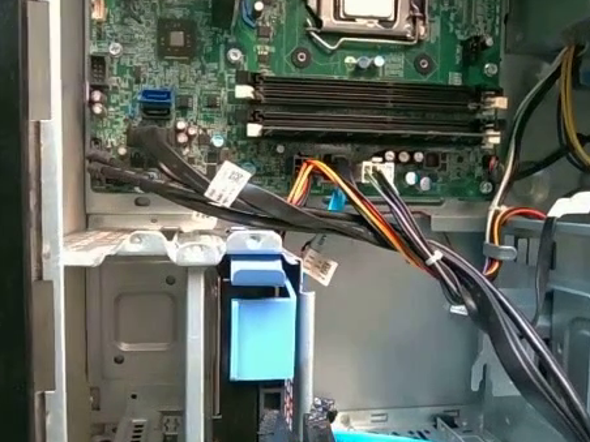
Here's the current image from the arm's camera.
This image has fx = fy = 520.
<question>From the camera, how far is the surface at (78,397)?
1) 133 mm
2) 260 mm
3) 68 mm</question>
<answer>2) 260 mm</answer>
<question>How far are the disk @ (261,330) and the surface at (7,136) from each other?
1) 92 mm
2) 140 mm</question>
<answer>1) 92 mm</answer>
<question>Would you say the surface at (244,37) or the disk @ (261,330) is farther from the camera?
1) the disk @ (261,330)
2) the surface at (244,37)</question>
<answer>2) the surface at (244,37)</answer>
